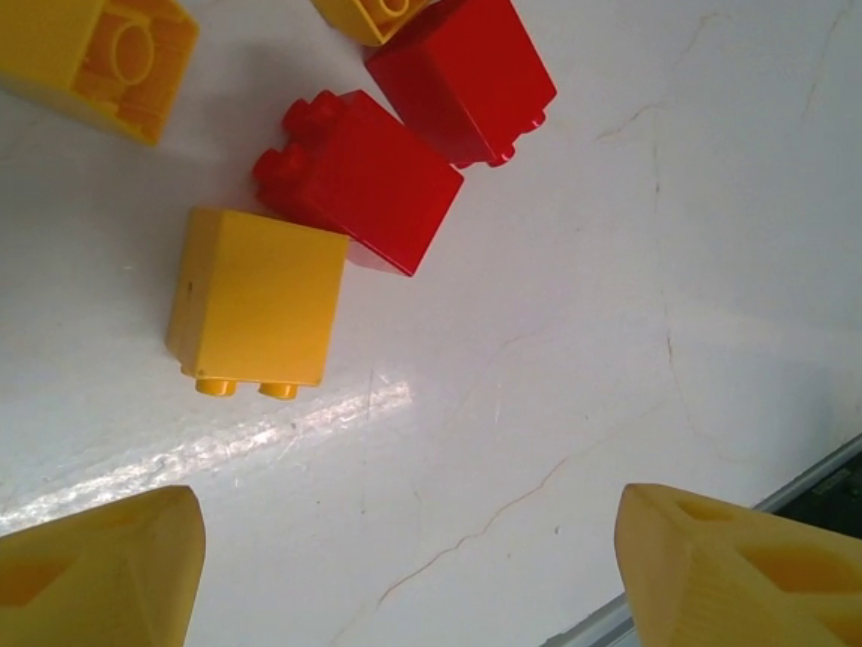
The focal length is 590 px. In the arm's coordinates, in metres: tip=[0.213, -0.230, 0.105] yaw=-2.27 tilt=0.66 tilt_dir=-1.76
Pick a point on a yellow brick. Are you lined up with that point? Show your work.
Yellow brick: pixel (256, 297)
Going straight down, the gripper lands at: (262, 408)
Offset right in the picture ~ -0.002 m
Offset up in the picture ~ 0.029 m
Picture right, in the arm's axes = (cos(yaw), sin(yaw)) = (cos(-2.27), sin(-2.27)) = (-0.644, -0.765)
Picture up, in the arm's axes = (-sin(yaw), cos(yaw)) = (0.765, -0.644)
Move = offset right * picture right + offset up * picture up = -0.002 * (-0.644, -0.765) + 0.029 * (0.765, -0.644) = (0.023, -0.017) m
Target = tip + move = (0.213, -0.230) + (0.023, -0.017) = (0.236, -0.247) m
Distance to move = sqrt(0.023**2 + (-0.017)**2) = 0.029 m
Lined up (within 0.02 m)? 0.029 >= 0.02, so no
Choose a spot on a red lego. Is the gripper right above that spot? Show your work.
Red lego: pixel (361, 185)
Going straight down, the gripper lands at: (262, 408)
Offset right in the picture ~ 0.025 m
Offset up in the picture ~ 0.055 m
Picture right, in the arm's axes = (cos(yaw), sin(yaw)) = (cos(-2.27), sin(-2.27)) = (-0.644, -0.765)
Picture up, in the arm's axes = (-sin(yaw), cos(yaw)) = (0.765, -0.644)
Move = offset right * picture right + offset up * picture up = 0.025 * (-0.644, -0.765) + 0.055 * (0.765, -0.644) = (0.026, -0.055) m
Target = tip + move = (0.213, -0.230) + (0.026, -0.055) = (0.239, -0.285) m
Distance to move = sqrt(0.026**2 + (-0.055)**2) = 0.061 m
Lined up (within 0.02 m)? 0.061 >= 0.02, so no
